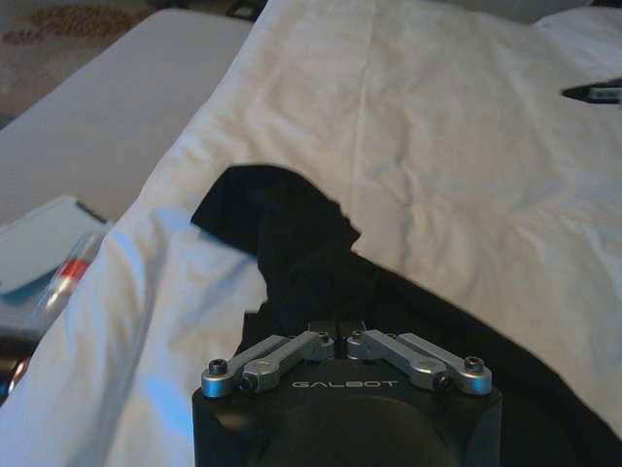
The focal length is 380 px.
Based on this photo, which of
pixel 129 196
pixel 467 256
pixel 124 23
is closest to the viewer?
pixel 467 256

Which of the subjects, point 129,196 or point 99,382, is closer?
point 99,382

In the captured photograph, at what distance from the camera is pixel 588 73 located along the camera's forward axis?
1.101 meters

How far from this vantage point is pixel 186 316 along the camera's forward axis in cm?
41.5

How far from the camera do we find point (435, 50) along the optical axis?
104.7 cm

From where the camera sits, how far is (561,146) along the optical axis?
2.526ft

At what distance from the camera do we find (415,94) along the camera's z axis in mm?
836

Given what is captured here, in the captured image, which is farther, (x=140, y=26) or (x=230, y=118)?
(x=140, y=26)

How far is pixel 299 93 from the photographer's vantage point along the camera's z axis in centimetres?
76.7

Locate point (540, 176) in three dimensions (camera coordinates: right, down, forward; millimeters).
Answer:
(419, -110, 693)

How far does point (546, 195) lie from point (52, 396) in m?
0.748

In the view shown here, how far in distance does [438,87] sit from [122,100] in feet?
2.608

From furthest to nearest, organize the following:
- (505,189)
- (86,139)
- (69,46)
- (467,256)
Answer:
(69,46), (86,139), (505,189), (467,256)

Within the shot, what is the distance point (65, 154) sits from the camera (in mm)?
816

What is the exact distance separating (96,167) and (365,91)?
586mm

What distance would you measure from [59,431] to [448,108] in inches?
32.76

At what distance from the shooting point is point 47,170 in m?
0.775

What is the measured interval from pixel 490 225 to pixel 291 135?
354 mm

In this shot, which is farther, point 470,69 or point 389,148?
point 470,69

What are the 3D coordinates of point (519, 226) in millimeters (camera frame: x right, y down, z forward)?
(328, -17, 599)

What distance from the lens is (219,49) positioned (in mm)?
1296

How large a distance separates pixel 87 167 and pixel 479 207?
0.764 m

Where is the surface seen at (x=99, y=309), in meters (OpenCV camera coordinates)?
(-0.222, 0.077, 0.399)
